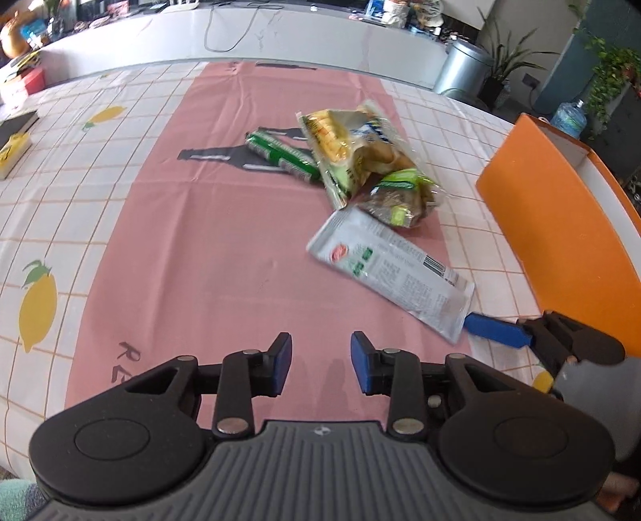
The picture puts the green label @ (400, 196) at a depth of 22.7 centimetres.
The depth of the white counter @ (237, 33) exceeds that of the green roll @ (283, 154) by 89.8 centimetres.
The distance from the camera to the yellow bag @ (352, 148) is 23.6 centimetres.
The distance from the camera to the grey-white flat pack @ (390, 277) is 22.3 centimetres.
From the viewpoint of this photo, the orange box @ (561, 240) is 21.8 centimetres away.
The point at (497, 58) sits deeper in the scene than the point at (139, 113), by 102.1 centimetres.
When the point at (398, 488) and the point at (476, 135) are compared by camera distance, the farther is the point at (476, 135).
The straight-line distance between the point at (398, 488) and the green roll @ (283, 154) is 26.5 centimetres.
